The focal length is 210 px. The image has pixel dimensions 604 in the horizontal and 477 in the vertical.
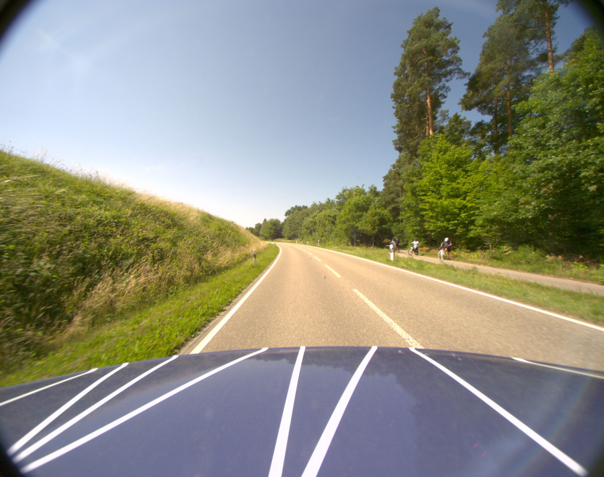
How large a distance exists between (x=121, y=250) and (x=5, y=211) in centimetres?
246

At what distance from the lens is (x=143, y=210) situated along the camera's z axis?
1028 centimetres

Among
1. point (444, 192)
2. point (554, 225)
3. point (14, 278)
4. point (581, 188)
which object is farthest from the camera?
point (444, 192)

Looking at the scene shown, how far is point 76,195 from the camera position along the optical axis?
793 centimetres

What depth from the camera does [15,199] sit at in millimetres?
5401

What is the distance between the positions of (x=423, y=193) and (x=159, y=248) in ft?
70.6

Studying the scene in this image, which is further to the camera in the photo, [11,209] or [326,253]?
[326,253]

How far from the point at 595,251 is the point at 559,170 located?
295 inches

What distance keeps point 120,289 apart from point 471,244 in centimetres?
2284

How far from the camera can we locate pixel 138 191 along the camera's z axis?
456 inches

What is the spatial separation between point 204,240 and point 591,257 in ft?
69.7

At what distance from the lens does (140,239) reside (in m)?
7.77

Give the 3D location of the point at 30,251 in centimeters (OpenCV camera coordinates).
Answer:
(-580, 23, 451)

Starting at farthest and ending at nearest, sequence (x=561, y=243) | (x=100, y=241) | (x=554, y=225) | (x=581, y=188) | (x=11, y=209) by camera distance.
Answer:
(x=561, y=243), (x=554, y=225), (x=581, y=188), (x=100, y=241), (x=11, y=209)

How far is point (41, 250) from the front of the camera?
15.2 feet

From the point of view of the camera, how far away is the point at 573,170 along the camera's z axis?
26.2 feet

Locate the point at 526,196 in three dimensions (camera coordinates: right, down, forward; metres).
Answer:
(12.78, -2.53, 12.15)

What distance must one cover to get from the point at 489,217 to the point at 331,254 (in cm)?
1152

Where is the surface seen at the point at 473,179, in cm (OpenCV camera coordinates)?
(1375, -491, 1713)

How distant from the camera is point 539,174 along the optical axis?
8.38 metres

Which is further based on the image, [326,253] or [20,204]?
[326,253]

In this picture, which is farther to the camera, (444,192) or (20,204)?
(444,192)

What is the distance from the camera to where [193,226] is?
13.9m
